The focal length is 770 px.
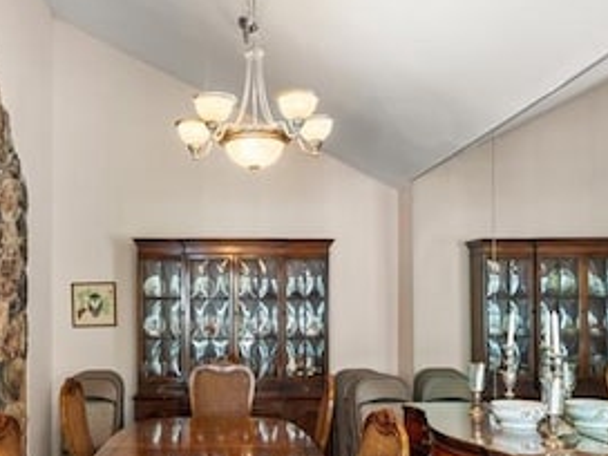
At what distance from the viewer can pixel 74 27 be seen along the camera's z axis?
266 inches

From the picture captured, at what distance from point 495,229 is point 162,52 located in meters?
3.07

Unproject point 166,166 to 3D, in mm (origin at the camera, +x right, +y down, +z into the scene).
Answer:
(-1209, -524, 6723)

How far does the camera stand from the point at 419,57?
4005mm

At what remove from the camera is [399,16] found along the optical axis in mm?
3692

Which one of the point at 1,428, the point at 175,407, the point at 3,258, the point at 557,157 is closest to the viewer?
the point at 1,428

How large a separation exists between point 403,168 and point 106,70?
2.75 m

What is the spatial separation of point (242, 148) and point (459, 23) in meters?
1.08

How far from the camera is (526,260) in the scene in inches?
172

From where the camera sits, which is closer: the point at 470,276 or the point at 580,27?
the point at 580,27

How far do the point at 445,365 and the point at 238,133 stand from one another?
285 cm

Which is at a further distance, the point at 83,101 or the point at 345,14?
the point at 83,101

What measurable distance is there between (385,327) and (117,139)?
9.42 ft

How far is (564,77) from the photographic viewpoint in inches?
145

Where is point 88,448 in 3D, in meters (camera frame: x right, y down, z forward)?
(-1.03, 1.05, 3.51)

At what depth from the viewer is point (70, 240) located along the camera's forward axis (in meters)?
6.57

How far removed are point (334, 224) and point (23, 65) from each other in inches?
112

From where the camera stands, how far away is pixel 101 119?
22.1 ft

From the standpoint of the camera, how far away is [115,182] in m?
6.67

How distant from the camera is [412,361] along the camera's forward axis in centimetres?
609

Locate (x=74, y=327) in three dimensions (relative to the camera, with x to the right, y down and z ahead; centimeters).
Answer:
(-200, 87, 649)

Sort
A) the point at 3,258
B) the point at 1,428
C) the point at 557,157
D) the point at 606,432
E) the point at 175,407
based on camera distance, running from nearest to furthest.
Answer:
the point at 1,428 < the point at 606,432 < the point at 557,157 < the point at 3,258 < the point at 175,407

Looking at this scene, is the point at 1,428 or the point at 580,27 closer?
the point at 1,428
